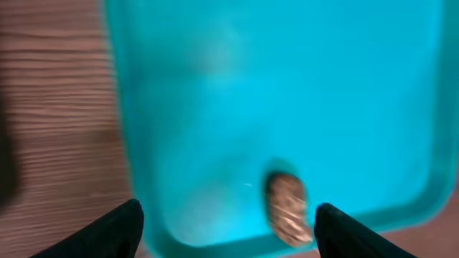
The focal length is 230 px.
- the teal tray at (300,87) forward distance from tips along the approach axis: 0.124m
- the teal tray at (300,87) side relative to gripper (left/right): Right
